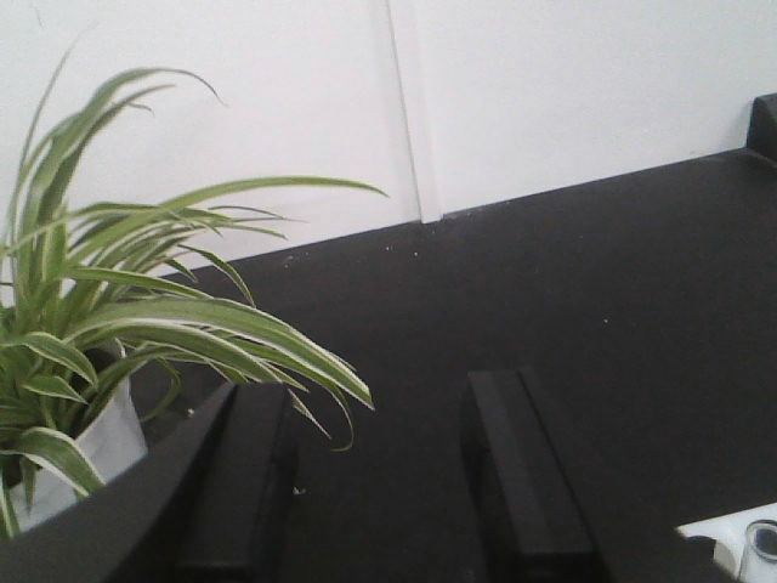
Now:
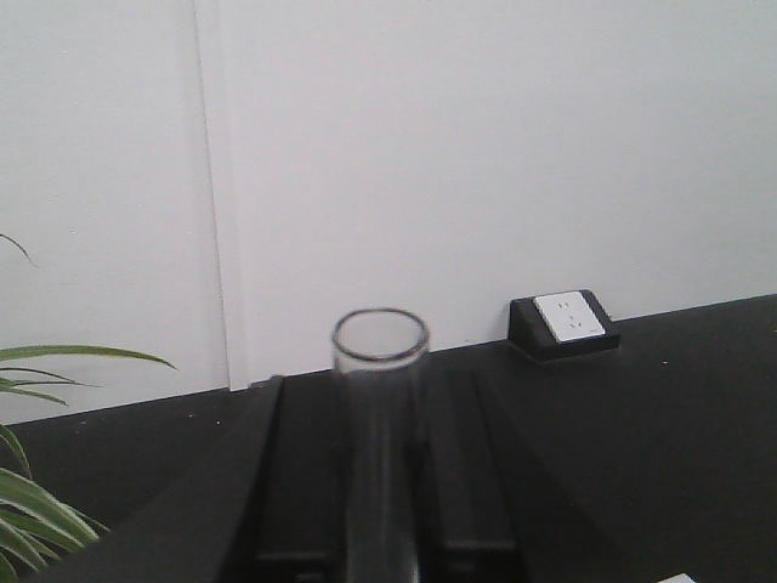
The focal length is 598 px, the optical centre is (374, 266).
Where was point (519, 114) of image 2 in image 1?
out of view
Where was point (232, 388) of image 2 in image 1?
[425, 219]
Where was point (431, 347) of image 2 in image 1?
[645, 165]
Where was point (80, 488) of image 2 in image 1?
[300, 316]
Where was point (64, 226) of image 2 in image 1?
[246, 59]
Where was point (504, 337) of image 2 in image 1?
[742, 144]
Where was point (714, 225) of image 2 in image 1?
out of view
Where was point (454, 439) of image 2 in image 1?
on the gripper
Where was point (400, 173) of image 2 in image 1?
out of view
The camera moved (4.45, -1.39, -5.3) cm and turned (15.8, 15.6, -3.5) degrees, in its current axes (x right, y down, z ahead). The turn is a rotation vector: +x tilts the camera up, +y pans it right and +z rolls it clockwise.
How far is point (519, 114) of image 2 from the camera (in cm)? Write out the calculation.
In image 1: out of view, so can't triangulate
Depth by eye ≈ 86.9 cm
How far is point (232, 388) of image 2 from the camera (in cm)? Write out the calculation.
In image 1: (425, 219)
Lens distortion: small
With the camera's turn undone = (425, 219) rotated by (-15.8, -15.6, 3.5) degrees = (257, 385)
Parallax in x = 257 - 232 = 25 px
Pixels from centre = 257 - 374 = -117 px
Depth = (focal length · move right - pixels from centre · move ahead) / parallax = (598 · 4.45 - (-117) · (-5.3)) / 25 = (2661.1 - 620.1) / 25 = 2041 / 25 = 81.6 cm
